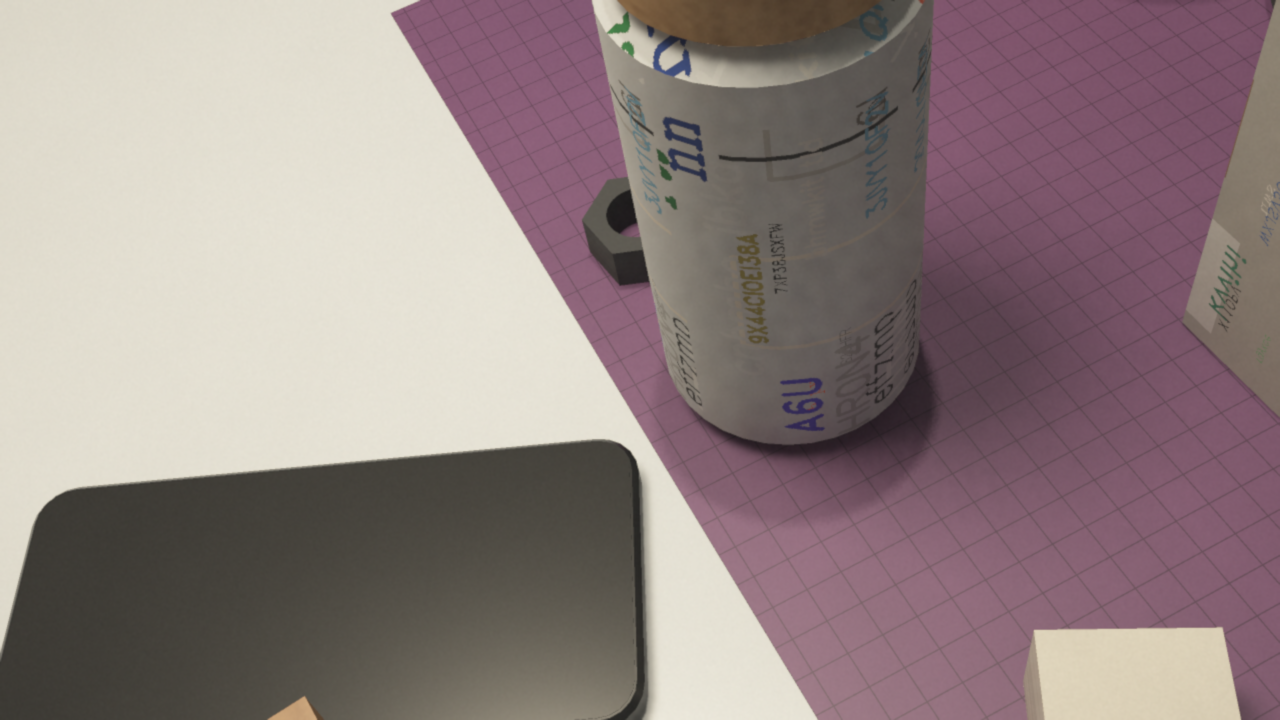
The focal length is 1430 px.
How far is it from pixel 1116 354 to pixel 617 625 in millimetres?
136

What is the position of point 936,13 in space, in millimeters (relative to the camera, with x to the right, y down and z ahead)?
(87, -101, 418)

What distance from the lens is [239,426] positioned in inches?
14.42

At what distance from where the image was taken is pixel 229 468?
0.359 meters

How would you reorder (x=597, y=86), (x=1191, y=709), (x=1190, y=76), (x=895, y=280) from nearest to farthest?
1. (x=1191, y=709)
2. (x=895, y=280)
3. (x=1190, y=76)
4. (x=597, y=86)

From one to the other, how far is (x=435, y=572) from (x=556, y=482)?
0.114ft

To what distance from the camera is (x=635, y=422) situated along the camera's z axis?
0.351 m

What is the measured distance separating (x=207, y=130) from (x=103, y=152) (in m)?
0.032

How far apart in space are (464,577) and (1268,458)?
183mm

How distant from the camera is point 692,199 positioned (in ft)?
0.887

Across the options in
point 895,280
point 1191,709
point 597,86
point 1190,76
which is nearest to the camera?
point 1191,709

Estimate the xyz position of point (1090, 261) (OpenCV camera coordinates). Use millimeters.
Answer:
(113, -25, 359)

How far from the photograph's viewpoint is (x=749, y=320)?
29.5 centimetres

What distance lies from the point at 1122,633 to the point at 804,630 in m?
0.068

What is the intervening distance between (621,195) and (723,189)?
0.376ft

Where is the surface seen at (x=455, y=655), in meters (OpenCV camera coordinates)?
(-0.040, 0.064, 0.312)

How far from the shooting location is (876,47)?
0.793ft

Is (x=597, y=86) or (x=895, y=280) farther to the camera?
(x=597, y=86)

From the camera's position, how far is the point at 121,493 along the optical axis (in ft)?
1.145

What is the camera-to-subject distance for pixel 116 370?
38.2 centimetres

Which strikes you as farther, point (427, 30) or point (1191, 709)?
point (427, 30)

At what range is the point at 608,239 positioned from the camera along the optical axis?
367mm

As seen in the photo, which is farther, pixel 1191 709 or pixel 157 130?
pixel 157 130
